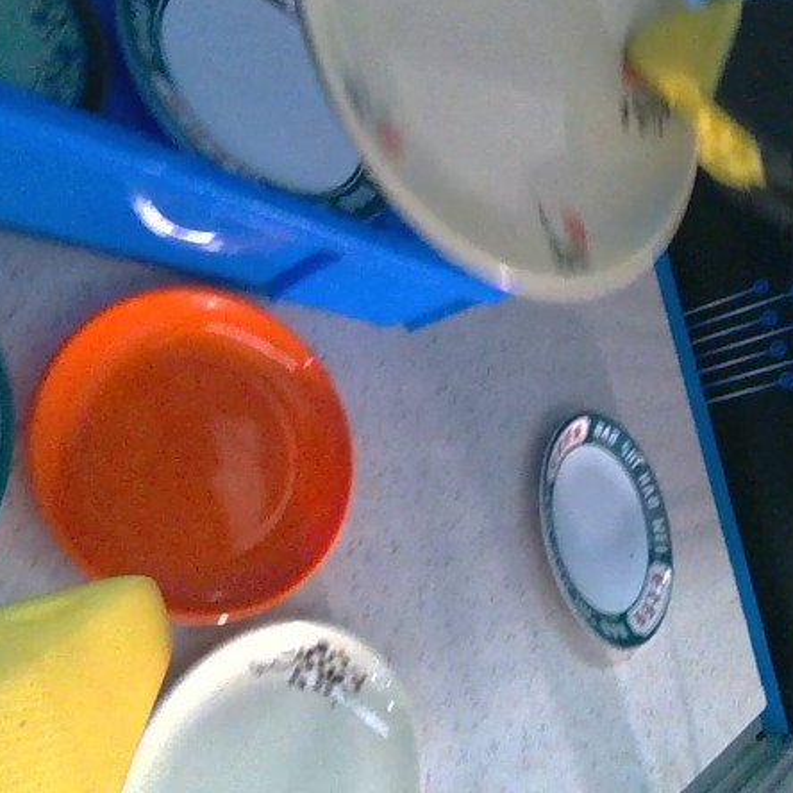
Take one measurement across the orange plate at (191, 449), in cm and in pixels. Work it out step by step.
Actual size: about 14.7 cm
Edges: (45, 377), (340, 524)
Size in the image = sqrt((340 - 45)^2 + (524 - 377)^2) = 330 px
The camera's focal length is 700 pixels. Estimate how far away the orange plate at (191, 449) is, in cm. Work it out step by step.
Distance from the camera = focal length * actual size / size in the image = 700 * 14.7 / 330 = 31.2 cm
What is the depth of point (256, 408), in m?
0.349
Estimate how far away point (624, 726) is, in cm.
50.7
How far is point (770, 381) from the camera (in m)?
0.776
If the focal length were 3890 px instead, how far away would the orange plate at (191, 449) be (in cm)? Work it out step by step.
Distance from the camera = focal length * actual size / size in the image = 3890 * 14.7 / 330 = 173.3 cm
